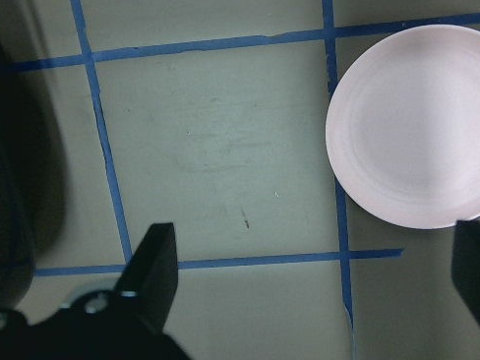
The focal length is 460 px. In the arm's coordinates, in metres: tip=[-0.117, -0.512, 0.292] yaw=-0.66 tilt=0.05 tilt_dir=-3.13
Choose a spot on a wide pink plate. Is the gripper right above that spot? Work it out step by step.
Wide pink plate: at (433, 129)
Where the gripper would land: (311, 89)
Gap right in the image: about 0.119 m
Gap up in the image: about -0.041 m
Image right, in the arm's axes = (cos(yaw), sin(yaw)) = (cos(-0.66), sin(-0.66)) = (0.790, -0.613)
Image up, in the arm's axes = (-sin(yaw), cos(yaw)) = (0.613, 0.790)
Move = gap right * image right + gap up * image up = 0.119 * (0.790, -0.613) + (-0.041) * (0.613, 0.790) = (0.069, -0.105) m
Goal = tip + move = (-0.117, -0.512) + (0.069, -0.105) = (-0.048, -0.617) m
Length of the move = sqrt(0.069^2 + (-0.105)^2) = 0.126 m
Lined up (within 0.02 m)? 0.126 >= 0.02, so no
